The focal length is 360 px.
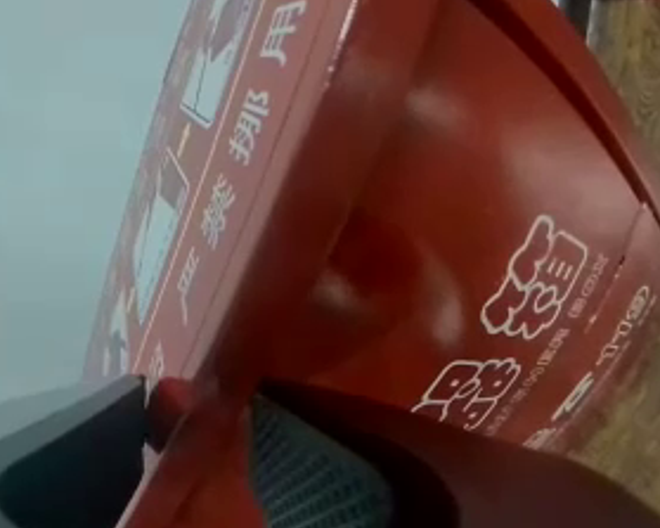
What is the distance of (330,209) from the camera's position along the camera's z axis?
0.081 metres

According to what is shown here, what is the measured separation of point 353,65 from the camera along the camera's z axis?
70 millimetres

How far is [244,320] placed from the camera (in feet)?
0.274

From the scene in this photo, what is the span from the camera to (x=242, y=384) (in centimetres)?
9.2

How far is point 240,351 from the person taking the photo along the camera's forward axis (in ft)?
0.285

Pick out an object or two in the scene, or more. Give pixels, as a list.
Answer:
- lid (268,119)

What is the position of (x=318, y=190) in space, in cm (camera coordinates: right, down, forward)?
(-0.2, -1.6, 7.8)

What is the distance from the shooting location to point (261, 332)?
8.7 cm

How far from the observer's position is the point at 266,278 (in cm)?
8.1

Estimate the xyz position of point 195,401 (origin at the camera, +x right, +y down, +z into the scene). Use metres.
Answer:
(-0.033, 0.037, 0.088)

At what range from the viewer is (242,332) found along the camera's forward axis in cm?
8.5
